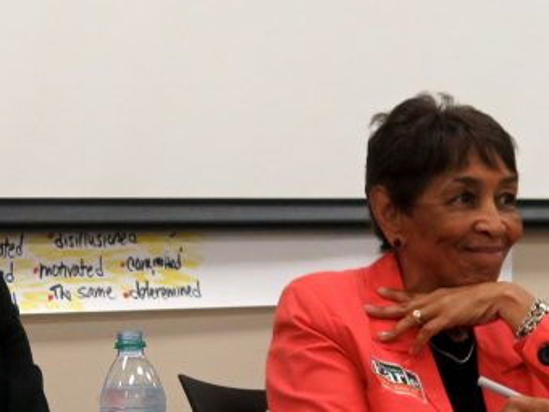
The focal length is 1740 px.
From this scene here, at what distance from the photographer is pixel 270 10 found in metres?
3.79

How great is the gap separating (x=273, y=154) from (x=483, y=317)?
1.06m

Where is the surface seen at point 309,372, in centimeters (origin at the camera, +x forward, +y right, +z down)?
(269, 5, 26)

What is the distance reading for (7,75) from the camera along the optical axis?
3410 millimetres

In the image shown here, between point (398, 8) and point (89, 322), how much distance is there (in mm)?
1038

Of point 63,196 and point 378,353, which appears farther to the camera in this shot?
point 63,196

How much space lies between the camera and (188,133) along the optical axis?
3642 mm

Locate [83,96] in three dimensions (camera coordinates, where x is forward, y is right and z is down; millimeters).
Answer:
(3508, -387, -223)

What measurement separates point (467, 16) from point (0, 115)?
47.8 inches

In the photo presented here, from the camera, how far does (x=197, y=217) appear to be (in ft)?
11.8

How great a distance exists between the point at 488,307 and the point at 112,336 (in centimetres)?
103

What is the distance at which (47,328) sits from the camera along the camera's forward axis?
350cm

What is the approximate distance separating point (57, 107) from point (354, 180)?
2.40 ft

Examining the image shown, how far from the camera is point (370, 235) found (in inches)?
151

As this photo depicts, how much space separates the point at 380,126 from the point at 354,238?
0.94 m

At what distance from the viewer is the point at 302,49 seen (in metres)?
3.83

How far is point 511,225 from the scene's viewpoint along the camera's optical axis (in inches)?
111

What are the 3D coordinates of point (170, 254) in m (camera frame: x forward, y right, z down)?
(3.58, -0.21, 0.10)

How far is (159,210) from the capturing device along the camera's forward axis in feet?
11.7
